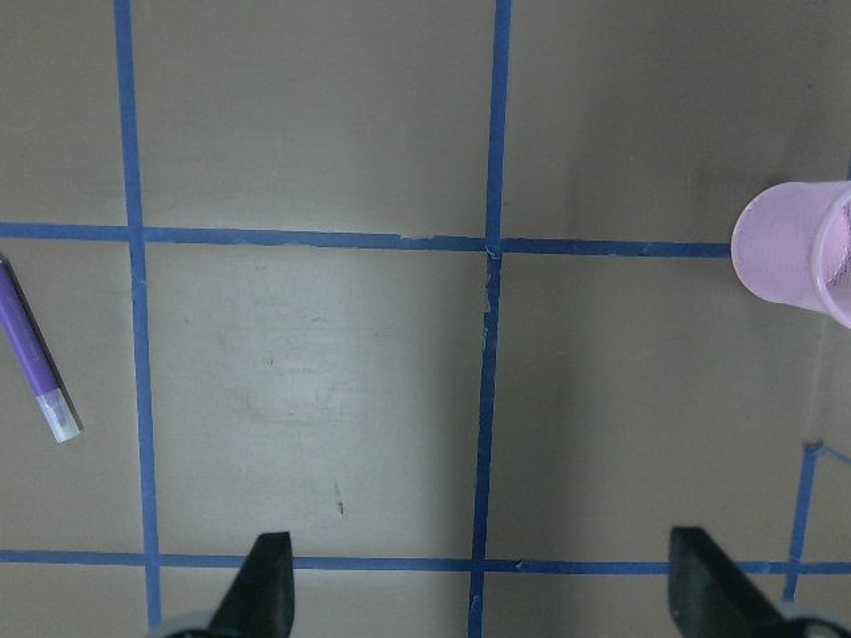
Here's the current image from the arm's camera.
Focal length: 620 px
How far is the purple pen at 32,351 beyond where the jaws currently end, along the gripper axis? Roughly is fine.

~26 cm.

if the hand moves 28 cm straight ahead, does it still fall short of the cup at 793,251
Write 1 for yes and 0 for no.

0

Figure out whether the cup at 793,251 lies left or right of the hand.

Right.

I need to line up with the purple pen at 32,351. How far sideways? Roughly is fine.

Left 28 cm.

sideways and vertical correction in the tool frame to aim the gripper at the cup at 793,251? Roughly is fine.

Right 19 cm / up 8 cm.

